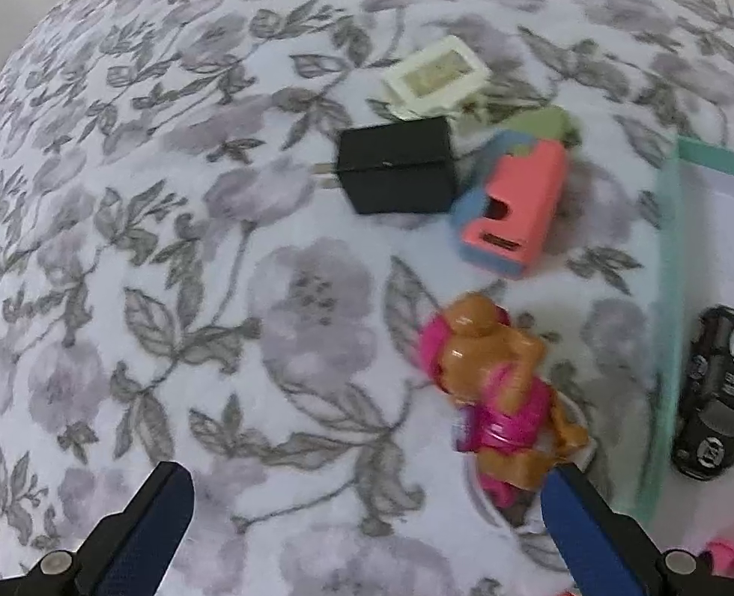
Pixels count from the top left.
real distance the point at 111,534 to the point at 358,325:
0.147 m.
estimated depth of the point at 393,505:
0.176 m.
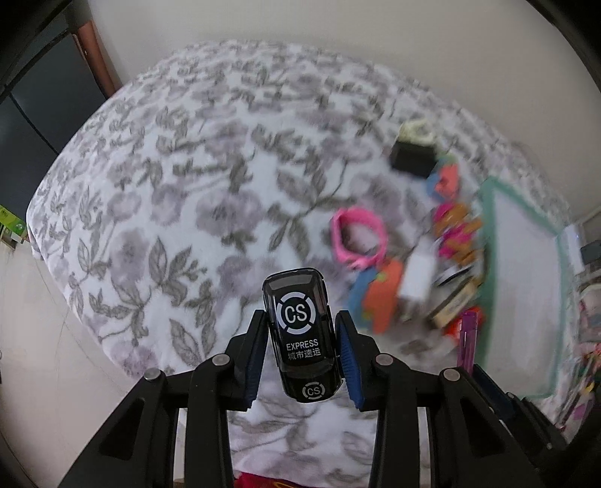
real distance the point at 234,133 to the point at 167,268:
0.196 m.
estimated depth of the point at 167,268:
0.214 m.
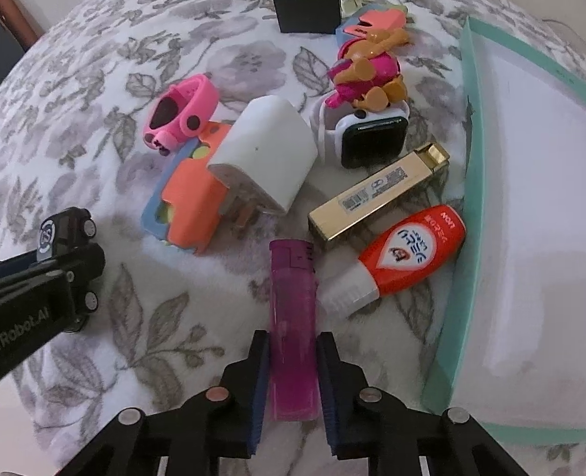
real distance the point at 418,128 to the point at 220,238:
0.135 m.
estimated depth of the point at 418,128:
0.159 m.
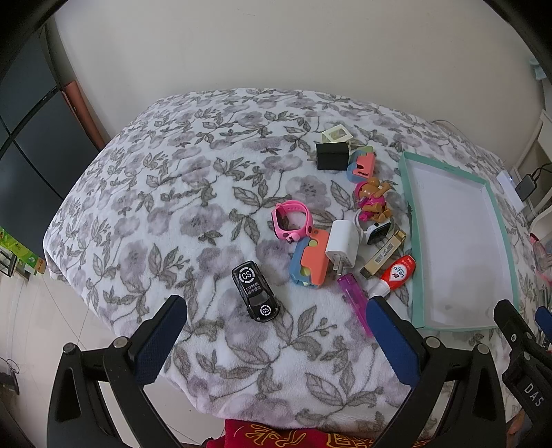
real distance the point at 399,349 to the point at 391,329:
0.011 m.
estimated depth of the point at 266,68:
0.490 m.
